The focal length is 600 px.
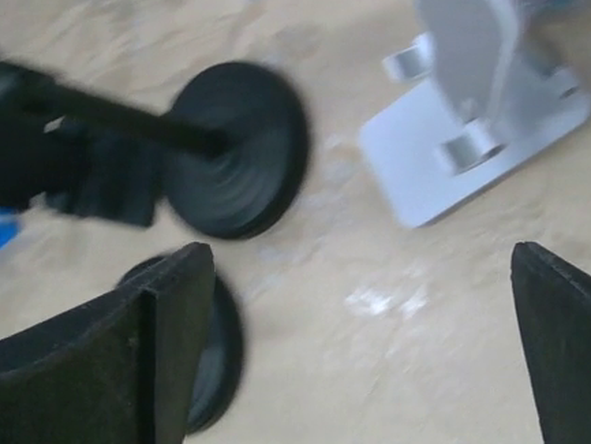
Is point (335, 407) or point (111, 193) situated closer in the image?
point (335, 407)

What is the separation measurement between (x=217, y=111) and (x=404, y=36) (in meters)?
0.12

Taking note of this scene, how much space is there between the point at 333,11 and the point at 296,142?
8.3cm

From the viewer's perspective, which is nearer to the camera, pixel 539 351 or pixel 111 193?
pixel 539 351

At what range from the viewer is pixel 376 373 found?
31.1 cm

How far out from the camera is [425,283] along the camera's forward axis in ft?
0.99

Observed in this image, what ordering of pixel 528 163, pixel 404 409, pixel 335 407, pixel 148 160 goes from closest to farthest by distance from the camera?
pixel 528 163
pixel 404 409
pixel 335 407
pixel 148 160

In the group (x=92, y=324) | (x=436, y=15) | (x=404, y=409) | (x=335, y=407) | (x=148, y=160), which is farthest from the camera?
(x=148, y=160)

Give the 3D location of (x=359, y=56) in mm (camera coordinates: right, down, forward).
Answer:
(37, -95, 335)

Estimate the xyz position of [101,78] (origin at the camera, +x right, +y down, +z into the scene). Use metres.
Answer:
(-0.143, -0.108, 0.458)

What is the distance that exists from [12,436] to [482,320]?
0.25m

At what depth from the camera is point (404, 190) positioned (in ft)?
1.00

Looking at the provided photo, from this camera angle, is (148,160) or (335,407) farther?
(148,160)

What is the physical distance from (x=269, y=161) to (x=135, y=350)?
247 mm

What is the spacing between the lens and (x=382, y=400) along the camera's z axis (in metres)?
0.31

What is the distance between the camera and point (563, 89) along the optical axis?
263mm

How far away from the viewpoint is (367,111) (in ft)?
1.08

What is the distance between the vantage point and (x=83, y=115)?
0.922 ft

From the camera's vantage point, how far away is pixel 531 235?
27.2 centimetres

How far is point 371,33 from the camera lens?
0.33m

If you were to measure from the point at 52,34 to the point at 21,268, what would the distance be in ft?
0.62

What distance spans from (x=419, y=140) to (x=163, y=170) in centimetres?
17.3

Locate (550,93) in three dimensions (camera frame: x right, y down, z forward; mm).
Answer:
(121, -61, 266)
